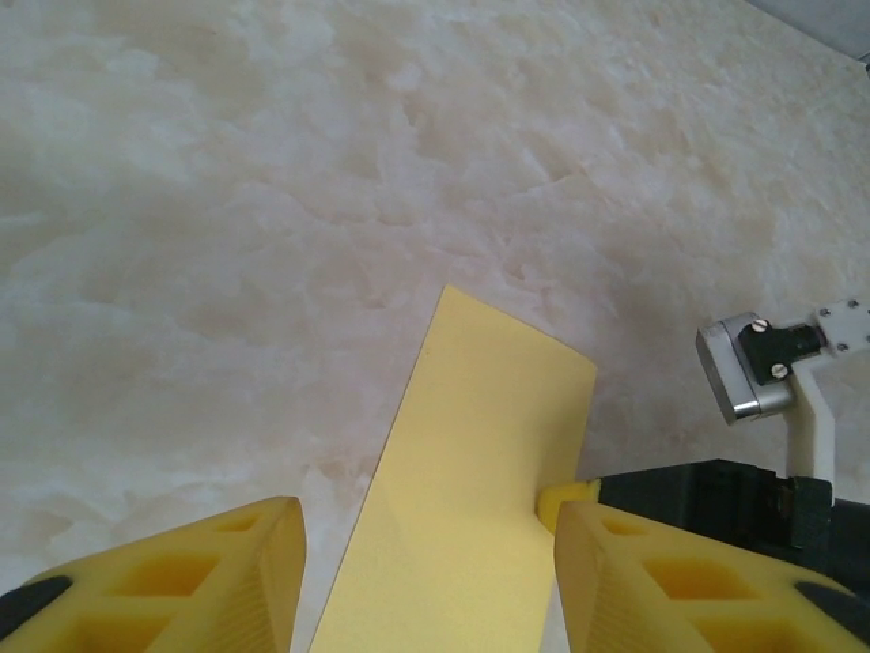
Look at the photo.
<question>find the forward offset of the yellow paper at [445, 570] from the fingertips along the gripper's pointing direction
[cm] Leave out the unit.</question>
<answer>9.1</answer>
